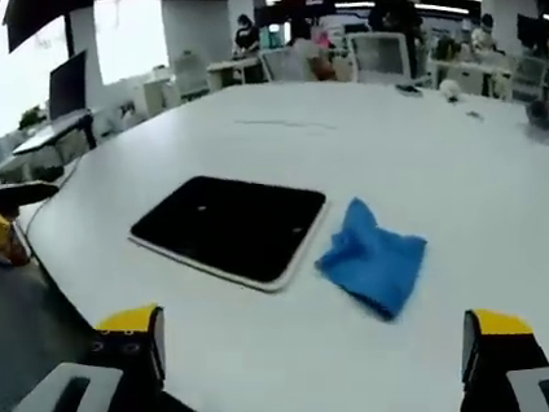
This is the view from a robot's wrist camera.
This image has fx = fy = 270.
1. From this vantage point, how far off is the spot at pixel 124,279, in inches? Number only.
10.5
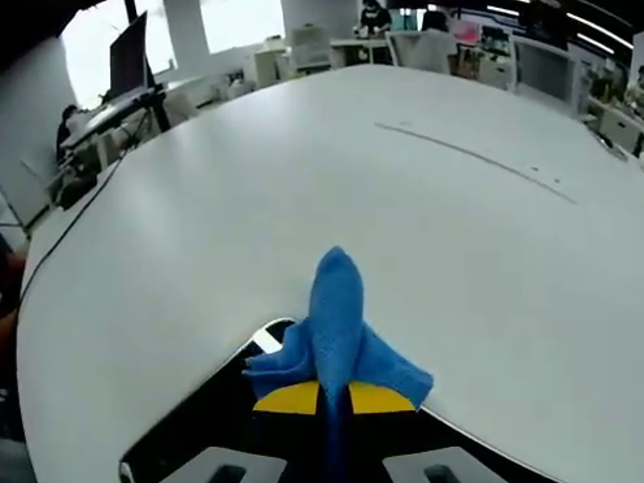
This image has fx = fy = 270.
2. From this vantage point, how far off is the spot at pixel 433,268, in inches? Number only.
7.0
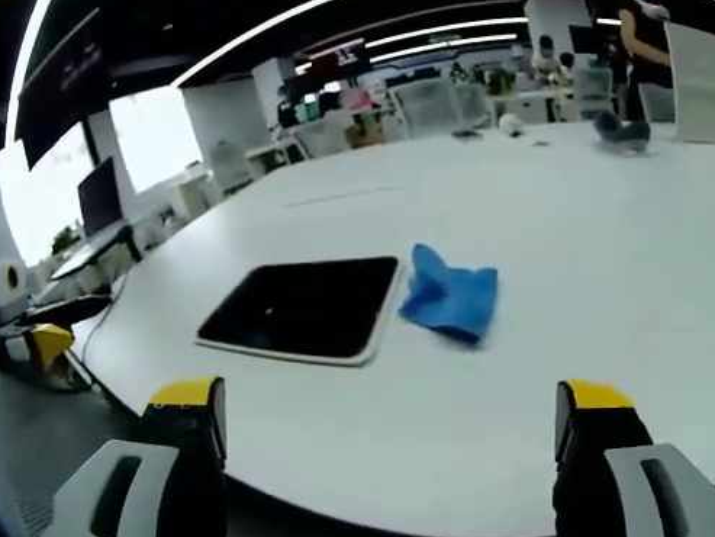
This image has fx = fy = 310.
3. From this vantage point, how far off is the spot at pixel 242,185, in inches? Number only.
139.6
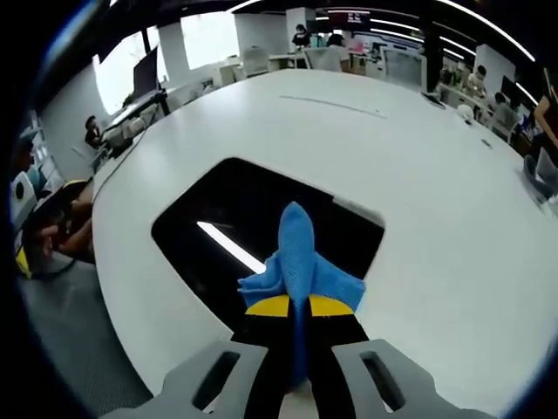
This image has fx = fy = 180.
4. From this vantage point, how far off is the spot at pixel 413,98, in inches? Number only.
19.6
